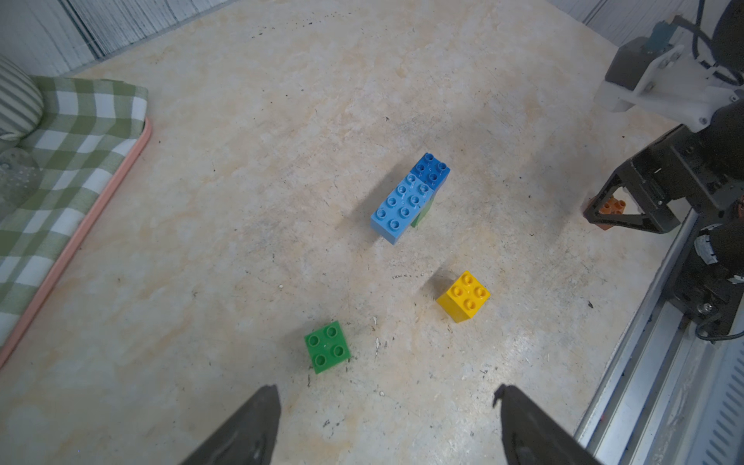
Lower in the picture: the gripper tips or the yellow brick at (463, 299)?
the gripper tips
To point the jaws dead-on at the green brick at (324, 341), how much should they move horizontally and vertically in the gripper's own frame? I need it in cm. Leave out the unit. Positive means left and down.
[+4.8, +8.0]
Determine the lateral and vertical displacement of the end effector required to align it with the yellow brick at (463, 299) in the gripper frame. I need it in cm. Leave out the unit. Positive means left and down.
[-7.7, +6.4]
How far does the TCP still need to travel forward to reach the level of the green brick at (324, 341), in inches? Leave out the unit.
4.0
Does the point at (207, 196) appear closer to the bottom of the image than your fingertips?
no
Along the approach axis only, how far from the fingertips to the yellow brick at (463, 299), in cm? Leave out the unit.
13.5
